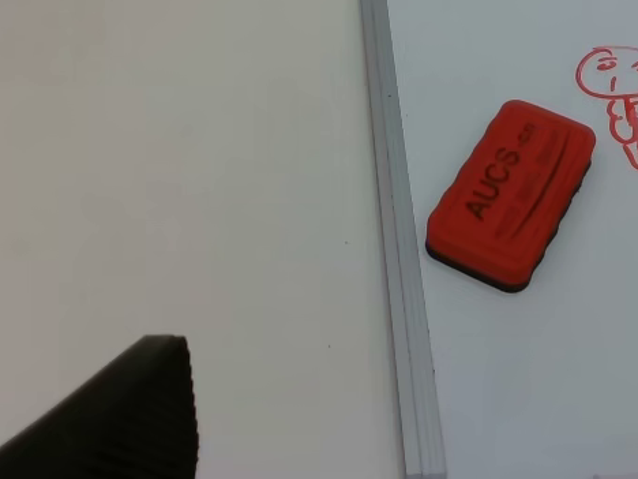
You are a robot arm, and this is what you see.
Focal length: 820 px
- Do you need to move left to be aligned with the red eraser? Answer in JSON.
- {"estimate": false}
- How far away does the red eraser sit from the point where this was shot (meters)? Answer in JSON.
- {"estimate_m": 0.430}
